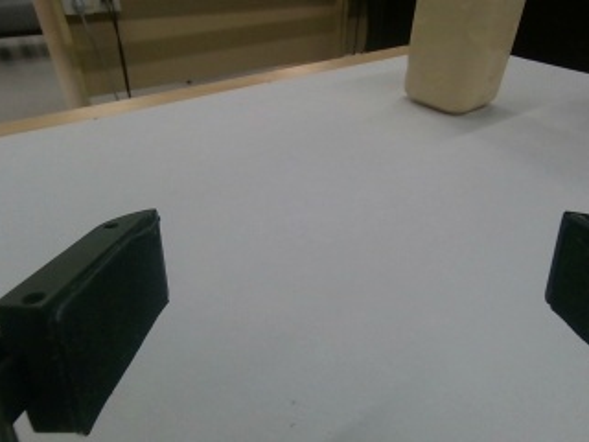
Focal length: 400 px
dist the surface at (313, 234) to the cup @ (461, 50) ... 254 mm
the cup @ (461, 50) depth ... 370 mm
farther target (the surface at (45, 146), the surface at (6, 242)) ... the surface at (45, 146)
closer one (the surface at (21, 69), the surface at (313, 234)) ... the surface at (313, 234)
the surface at (39, 361) vs the surface at (324, 91) farther ... the surface at (324, 91)
